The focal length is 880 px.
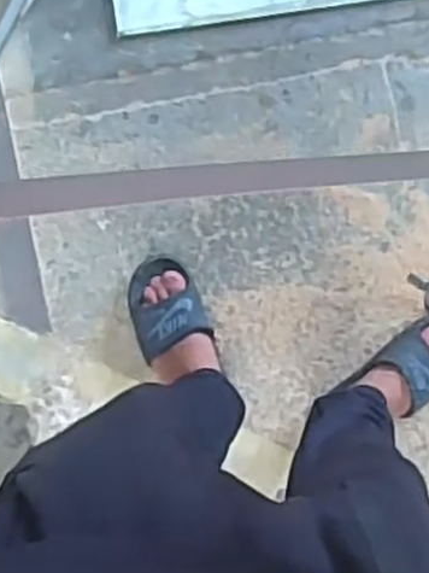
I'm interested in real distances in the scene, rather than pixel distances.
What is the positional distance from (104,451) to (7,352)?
776 millimetres

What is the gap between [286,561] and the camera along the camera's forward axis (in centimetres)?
52.8

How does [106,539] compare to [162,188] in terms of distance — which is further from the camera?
[162,188]

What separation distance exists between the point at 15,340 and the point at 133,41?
50.1 cm

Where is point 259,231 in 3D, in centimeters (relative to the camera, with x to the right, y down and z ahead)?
(7.2, -8.9, 139.5)

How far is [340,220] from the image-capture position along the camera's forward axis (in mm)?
1385

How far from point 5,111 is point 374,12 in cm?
59.6

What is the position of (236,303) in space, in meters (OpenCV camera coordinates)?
(0.036, 0.026, 1.409)

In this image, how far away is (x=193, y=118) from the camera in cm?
136.3

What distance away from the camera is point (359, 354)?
4.652 feet

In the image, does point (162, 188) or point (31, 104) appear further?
point (31, 104)

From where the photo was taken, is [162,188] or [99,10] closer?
[162,188]

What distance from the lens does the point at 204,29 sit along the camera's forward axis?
1336 mm

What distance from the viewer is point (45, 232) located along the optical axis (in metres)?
1.38

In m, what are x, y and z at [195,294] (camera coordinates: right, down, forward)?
(-0.028, 0.012, 1.376)

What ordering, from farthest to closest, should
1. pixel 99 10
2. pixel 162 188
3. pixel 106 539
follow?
pixel 99 10 > pixel 162 188 > pixel 106 539

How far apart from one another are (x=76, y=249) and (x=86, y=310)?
99 millimetres

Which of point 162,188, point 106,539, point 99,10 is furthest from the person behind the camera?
point 99,10

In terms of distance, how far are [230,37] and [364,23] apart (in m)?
0.21

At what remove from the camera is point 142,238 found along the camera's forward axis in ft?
4.58

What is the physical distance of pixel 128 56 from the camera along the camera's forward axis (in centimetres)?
134.3

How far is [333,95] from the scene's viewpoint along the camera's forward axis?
1357mm

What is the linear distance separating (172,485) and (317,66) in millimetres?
893
